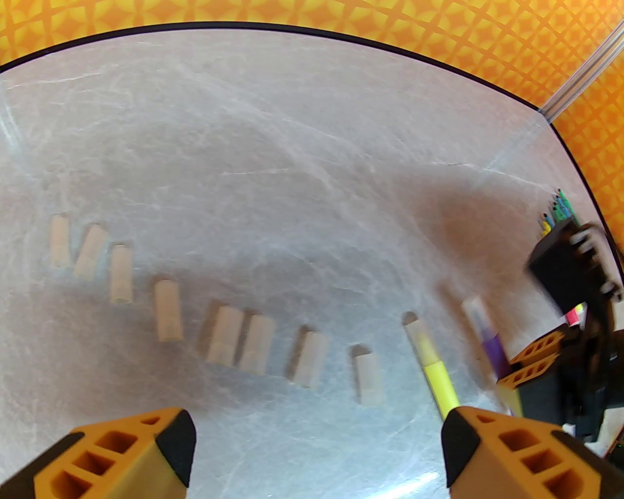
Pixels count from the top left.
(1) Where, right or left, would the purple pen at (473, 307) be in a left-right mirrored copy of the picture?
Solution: Left.
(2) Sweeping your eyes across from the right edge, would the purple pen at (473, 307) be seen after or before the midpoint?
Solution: Before.
